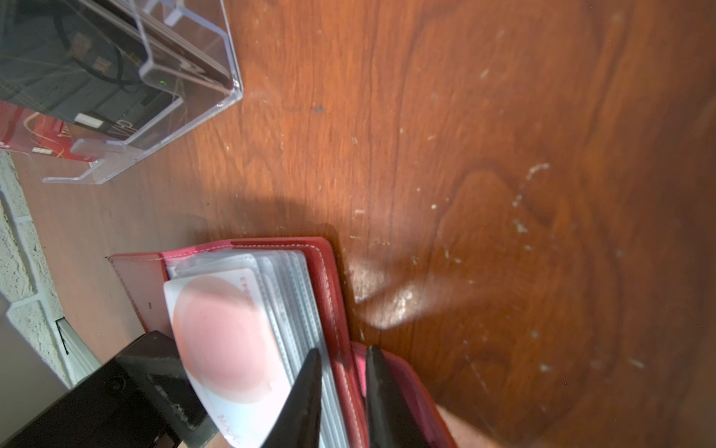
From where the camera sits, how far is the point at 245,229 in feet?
0.400

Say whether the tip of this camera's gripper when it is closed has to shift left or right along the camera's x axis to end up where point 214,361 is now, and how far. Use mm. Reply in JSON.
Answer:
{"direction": "left", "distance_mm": 53}

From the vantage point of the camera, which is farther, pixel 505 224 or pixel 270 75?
pixel 270 75

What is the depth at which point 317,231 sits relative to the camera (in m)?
0.098

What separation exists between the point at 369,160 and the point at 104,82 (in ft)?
0.352

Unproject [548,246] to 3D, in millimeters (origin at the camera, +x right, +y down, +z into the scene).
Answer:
(50, 6, 61)

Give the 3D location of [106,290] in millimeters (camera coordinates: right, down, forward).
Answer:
(-265, 75, 279)

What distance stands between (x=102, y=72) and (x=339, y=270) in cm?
11.1

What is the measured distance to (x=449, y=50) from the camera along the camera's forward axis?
0.062 m

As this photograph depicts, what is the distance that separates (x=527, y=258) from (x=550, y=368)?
1.15 inches

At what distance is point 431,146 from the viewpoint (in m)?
0.070

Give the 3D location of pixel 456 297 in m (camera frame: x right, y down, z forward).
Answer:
(0.034, 0.022, 0.076)

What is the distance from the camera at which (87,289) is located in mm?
326

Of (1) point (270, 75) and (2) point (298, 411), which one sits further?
(1) point (270, 75)

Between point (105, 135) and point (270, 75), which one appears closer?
point (270, 75)

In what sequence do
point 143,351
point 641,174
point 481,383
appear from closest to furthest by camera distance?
point 641,174 < point 481,383 < point 143,351

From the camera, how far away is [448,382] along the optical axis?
0.084 m

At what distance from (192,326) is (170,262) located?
43mm

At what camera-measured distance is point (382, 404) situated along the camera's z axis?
0.222ft

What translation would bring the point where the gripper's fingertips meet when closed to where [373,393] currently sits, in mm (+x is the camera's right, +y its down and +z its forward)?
(10, -2, -19)

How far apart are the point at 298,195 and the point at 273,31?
54 mm

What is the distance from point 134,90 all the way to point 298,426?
126mm

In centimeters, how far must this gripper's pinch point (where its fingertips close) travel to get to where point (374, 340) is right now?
1.4

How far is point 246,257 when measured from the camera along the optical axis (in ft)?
0.299

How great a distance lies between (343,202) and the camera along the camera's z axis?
89 mm

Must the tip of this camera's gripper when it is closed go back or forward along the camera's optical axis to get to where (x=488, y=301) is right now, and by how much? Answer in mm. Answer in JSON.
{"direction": "back", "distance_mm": 23}

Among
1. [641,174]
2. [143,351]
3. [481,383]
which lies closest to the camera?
[641,174]
